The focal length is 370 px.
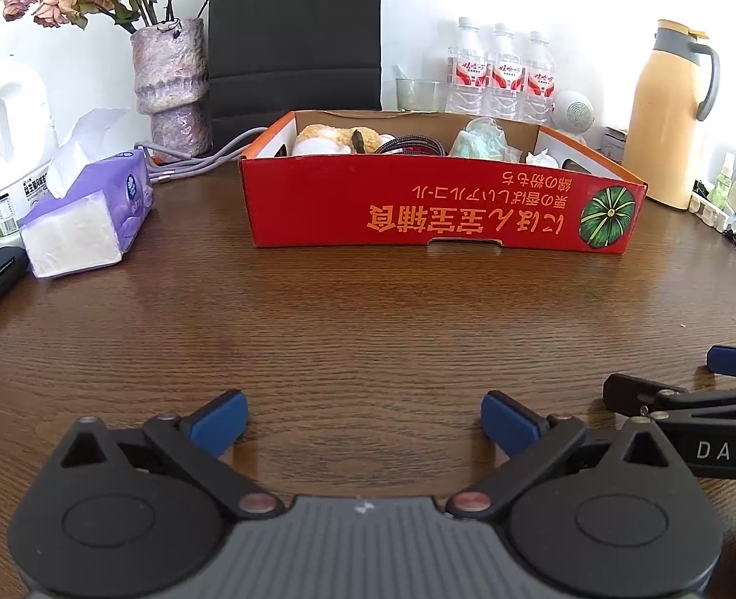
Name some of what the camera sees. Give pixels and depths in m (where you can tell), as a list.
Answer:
- box [442, 212]: 0.252 m
- yellow plush [329, 139]: 0.347 m
- tissues [88, 217]: 0.222 m
- coiled cable [413, 142]

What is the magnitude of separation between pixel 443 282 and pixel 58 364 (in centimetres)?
25.7

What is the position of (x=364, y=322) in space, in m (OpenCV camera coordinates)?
(-0.002, 0.013, 0.202)

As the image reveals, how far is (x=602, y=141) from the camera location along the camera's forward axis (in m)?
0.568

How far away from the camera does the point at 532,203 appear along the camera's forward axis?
246 mm

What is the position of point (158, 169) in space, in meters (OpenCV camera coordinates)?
(-0.317, -0.198, 0.464)

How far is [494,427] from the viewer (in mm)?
126

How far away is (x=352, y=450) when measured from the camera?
140mm

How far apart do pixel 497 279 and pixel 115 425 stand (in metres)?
0.244

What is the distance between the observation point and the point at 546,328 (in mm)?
200

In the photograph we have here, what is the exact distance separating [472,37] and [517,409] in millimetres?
586

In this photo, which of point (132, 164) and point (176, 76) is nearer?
point (132, 164)

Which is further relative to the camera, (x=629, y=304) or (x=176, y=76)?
(x=176, y=76)

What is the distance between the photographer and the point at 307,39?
410 millimetres

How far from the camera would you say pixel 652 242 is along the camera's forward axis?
30.9 cm

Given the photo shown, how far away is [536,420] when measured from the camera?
0.099 metres

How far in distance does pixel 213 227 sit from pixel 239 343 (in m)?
0.160

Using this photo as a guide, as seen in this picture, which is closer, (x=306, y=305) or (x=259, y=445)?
(x=259, y=445)
